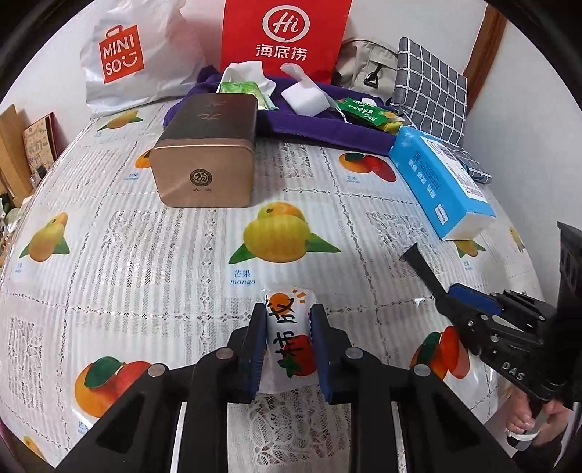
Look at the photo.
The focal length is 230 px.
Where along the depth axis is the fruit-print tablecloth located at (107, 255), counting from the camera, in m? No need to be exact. The fruit-print tablecloth located at (107, 255) is at a depth of 0.14 m.
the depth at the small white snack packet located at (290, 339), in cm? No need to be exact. In this image, the depth of the small white snack packet located at (290, 339) is roughly 10 cm.
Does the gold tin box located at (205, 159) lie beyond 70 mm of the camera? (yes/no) yes
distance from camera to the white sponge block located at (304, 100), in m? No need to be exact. The camera sees the white sponge block located at (304, 100) at a depth of 0.28 m.
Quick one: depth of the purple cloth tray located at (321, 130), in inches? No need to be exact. The estimated depth of the purple cloth tray located at (321, 130) from the camera is 10 in.
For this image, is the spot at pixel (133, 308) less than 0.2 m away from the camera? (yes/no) yes
